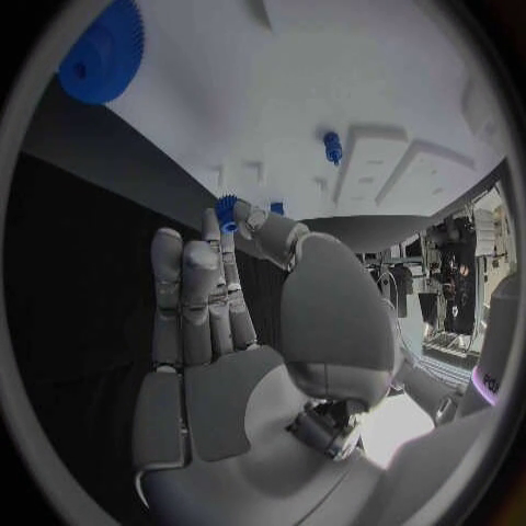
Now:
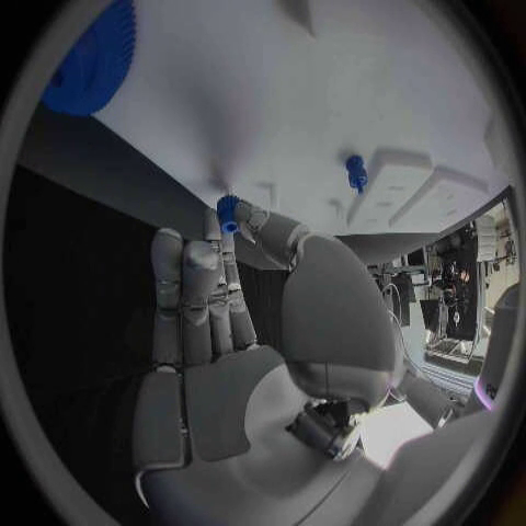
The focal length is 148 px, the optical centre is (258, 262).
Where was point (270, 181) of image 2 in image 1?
[257, 160]
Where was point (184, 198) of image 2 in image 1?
[182, 180]
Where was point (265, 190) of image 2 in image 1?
[254, 168]
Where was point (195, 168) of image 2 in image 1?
[192, 150]
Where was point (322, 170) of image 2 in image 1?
[303, 148]
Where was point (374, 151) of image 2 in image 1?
[348, 127]
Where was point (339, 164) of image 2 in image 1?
[318, 141]
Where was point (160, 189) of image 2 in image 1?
[161, 171]
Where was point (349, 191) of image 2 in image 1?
[331, 168]
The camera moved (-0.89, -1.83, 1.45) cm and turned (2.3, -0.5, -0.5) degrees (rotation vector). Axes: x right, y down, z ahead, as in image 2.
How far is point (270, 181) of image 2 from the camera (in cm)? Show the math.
Match in image 1: (257, 160)
Lens distortion: too large to triangulate
Estimated depth ~ 12.0 cm
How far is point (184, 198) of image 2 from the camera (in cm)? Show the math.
Match in image 1: (182, 180)
Lens distortion: too large to triangulate
Estimated depth ~ 14.8 cm
